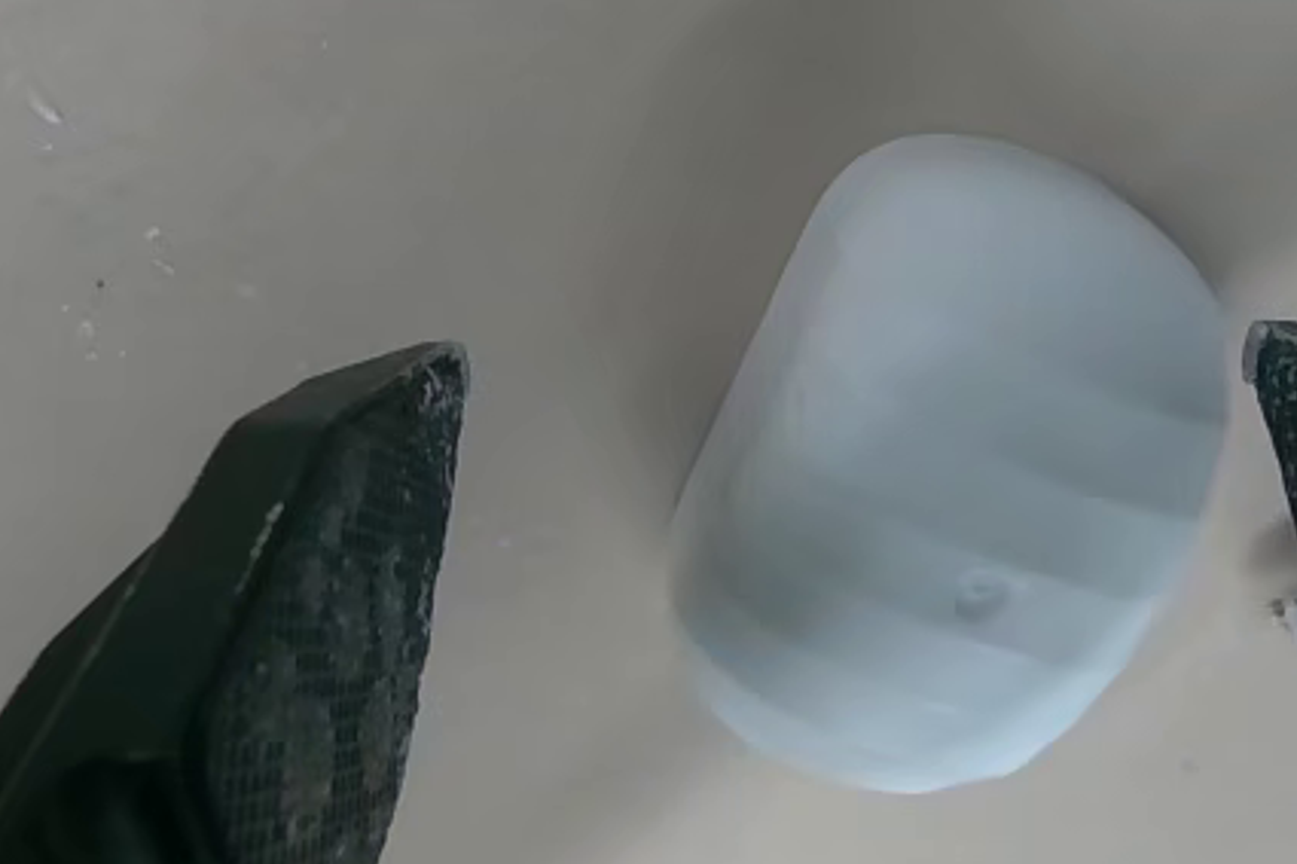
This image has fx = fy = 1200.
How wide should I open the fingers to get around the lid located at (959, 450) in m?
0.040
